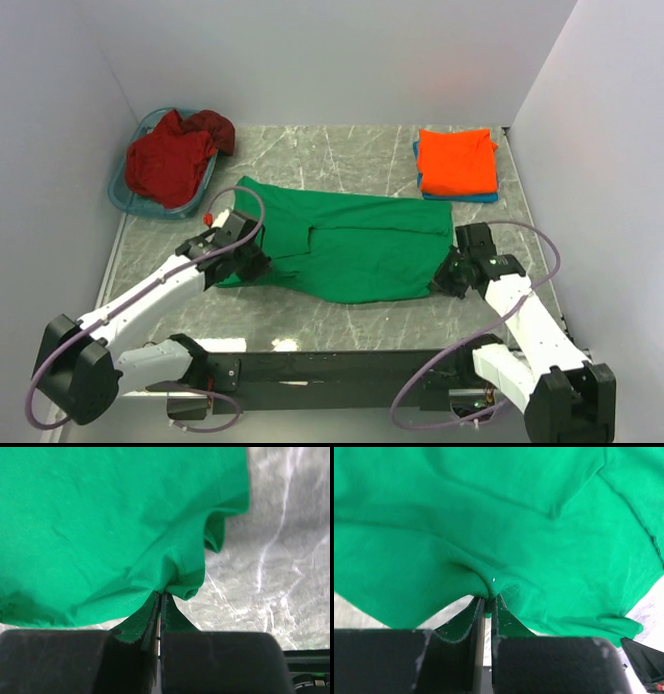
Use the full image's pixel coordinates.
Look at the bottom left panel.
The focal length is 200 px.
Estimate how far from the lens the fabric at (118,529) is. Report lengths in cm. 19.0 cm.
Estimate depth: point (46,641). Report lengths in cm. 3.3 cm.
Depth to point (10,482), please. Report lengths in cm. 20.5 cm.
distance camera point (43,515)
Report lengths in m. 0.215 m.
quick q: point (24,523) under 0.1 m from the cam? No.
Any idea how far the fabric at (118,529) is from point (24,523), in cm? 12.8 cm.
